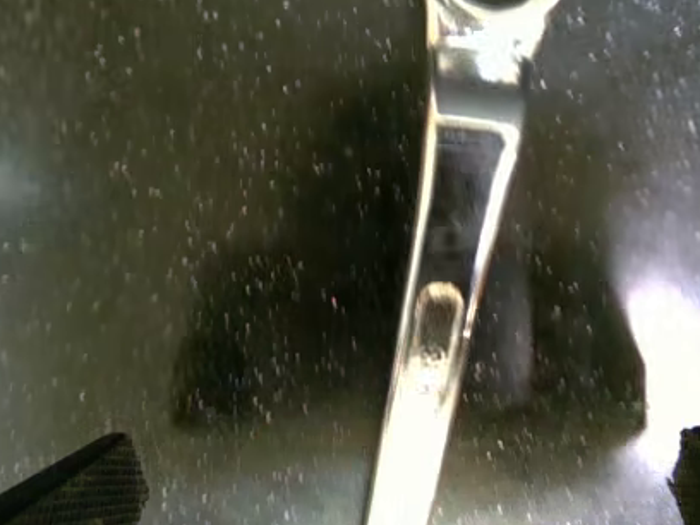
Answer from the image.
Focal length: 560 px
So how far away from us is the shiny wrench at [441, 295] in this picture, in centimeters? No need to be exact. Reply in plain English.
=> The camera depth at the shiny wrench at [441, 295] is 10 cm.
So how far away from us is point [50, 86] in this picture, in centimeters? No need to be exact. Reply in plain English.
=> The camera depth at point [50, 86] is 10 cm.
So how far away from us is point [551, 505] in this picture, in centimeters? No need to be exact. Reply in plain English.
=> The camera depth at point [551, 505] is 11 cm.
So how far away from us is point [295, 119] in this picture, in centimeters? No need to be exact. Reply in plain English.
=> The camera depth at point [295, 119] is 10 cm.
So how far away from us is point [126, 412] in this picture, in centimeters? No need to be exact. Reply in plain English.
=> The camera depth at point [126, 412] is 11 cm.
